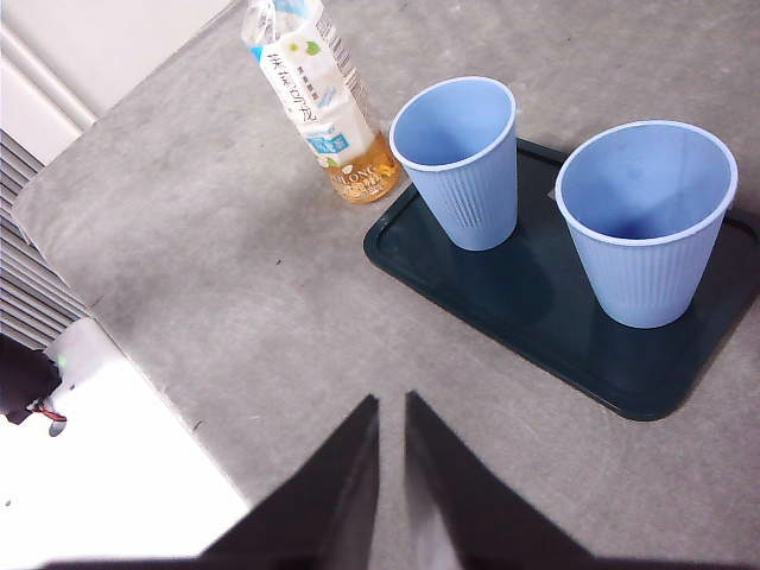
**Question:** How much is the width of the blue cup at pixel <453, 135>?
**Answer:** Around 7.6 centimeters, I'd say.

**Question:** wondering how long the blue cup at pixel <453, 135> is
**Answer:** I'd put the blue cup at pixel <453, 135> at 11.8 centimeters.

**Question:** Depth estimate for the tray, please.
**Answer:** About 38.7 centimeters from the camera.

